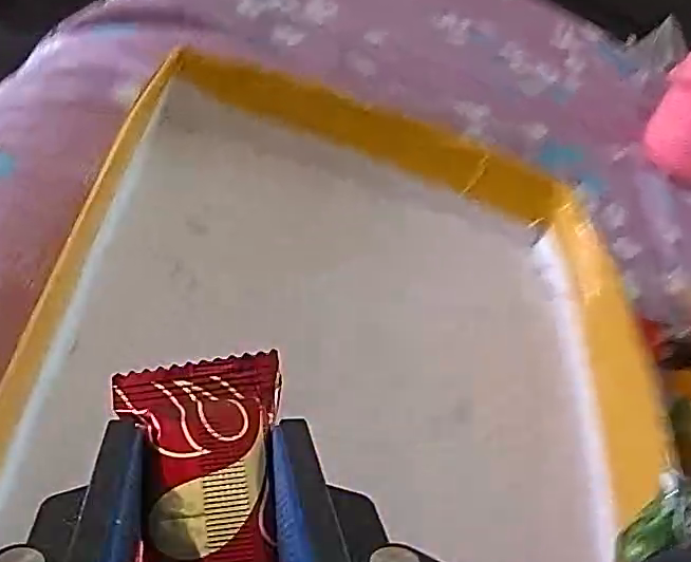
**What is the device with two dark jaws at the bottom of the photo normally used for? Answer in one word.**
Gripping

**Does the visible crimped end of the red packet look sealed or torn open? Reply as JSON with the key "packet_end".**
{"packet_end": "sealed"}

**How far does the spot at [22, 422] lie from the point of view of this shot? (Unit: inches) Use a full sentence.**
The spot at [22, 422] lies at roughly 6.6 inches from the camera.

**Please report the distance between the lens and the spot at [422, 163]. (Unit: inches) Use a full sentence.**
Seen from the camera, the spot at [422, 163] lies at a depth of 12.9 inches.

**Is the gap between the camera and the spot at [50, 223] smaller than 20 inches? Yes or no?**
Yes

**Estimate how far from the lens the yellow-edged tray near [343, 129] is. (Unit: inches) Use a full sentence.**
The z-distance from the camera to the yellow-edged tray near [343, 129] is 12.4 inches.

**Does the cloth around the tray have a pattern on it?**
Yes, the cloth is patterned.

